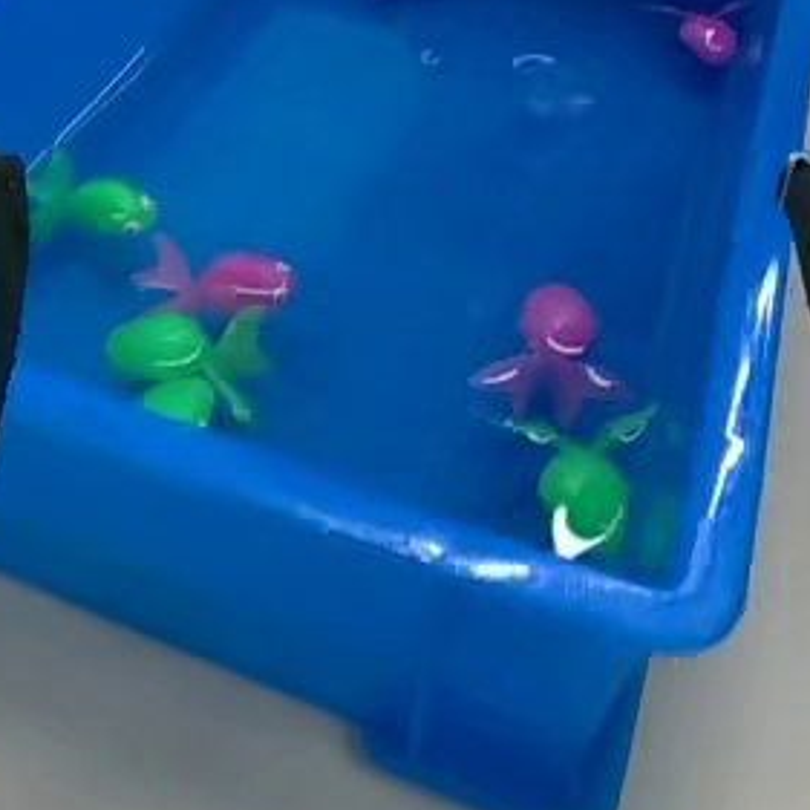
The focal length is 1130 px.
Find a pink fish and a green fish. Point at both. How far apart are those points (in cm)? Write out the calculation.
Pink fish: at (243, 278), depth: about 26.0 cm
Green fish: at (165, 350), depth: about 23.9 cm
Gap in the image plane: about 2.1 cm
Depth gap = 26.0 - 23.9 = 2.1 cm
Distance = sqrt(gap in the image plane^2 + depth gap^2) = sqrt(2.1^2 + 2.1^2) = 3.0 cm
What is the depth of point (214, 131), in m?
0.319
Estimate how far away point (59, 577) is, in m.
0.215
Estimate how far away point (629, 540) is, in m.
0.212
